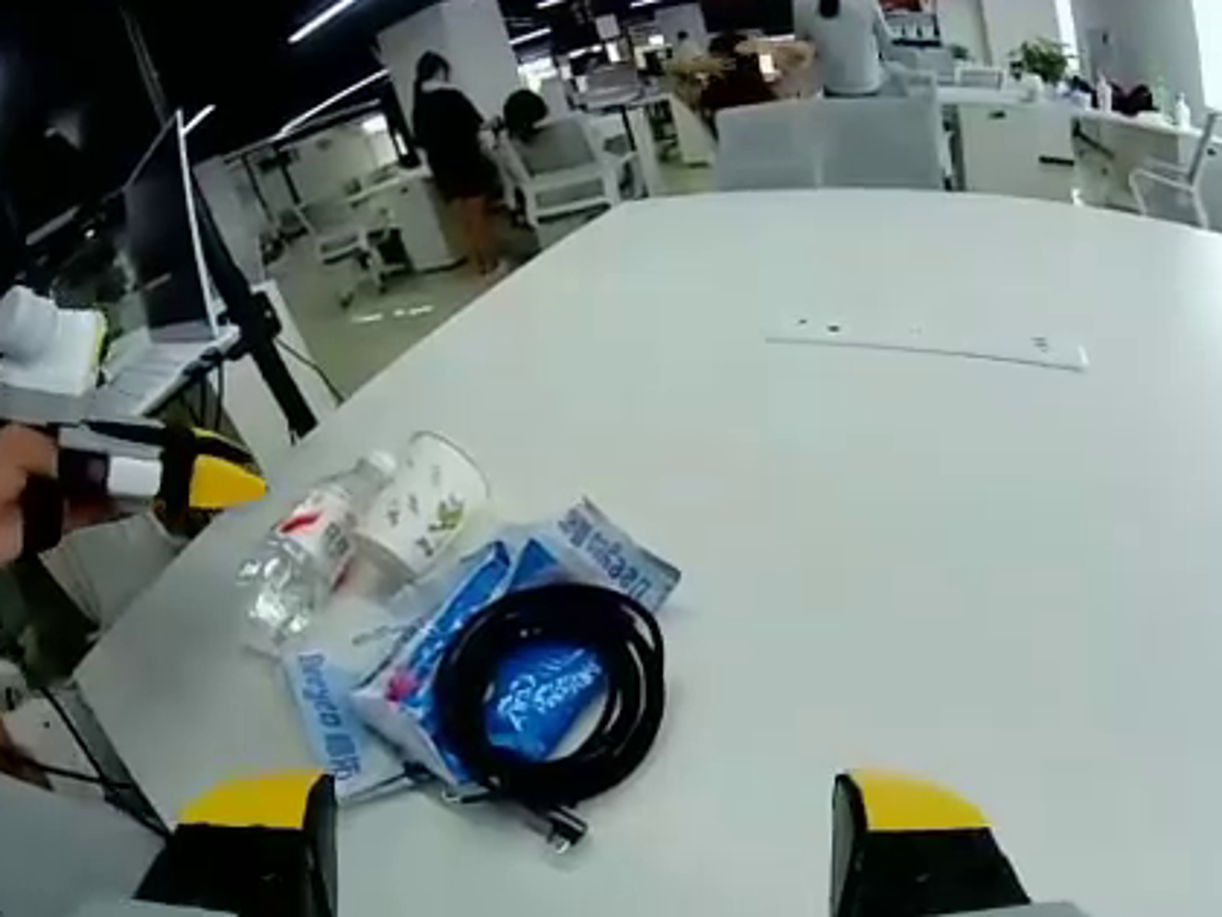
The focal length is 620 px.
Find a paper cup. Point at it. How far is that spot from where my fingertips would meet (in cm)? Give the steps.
Where the fingertips would meet: at (618, 758), depth ≈ 12.8 cm
Paper cup: at (432, 496), depth ≈ 37.3 cm
Ahead = object depth − fingertip depth = 37.3 − 12.8 = 24.5 cm
Right of the fingertips ≈ -9.5 cm
Down from the fingertips ≈ -6.2 cm
Straight-line distance = √(ahead² + right² + down²) = √(24.5² + (-9.5)² + (-6.2)²) = 27.0 cm
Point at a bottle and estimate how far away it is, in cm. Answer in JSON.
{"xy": [301, 560], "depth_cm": 37.9}
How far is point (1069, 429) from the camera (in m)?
0.319
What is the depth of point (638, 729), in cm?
25.0
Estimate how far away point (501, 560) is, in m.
0.349
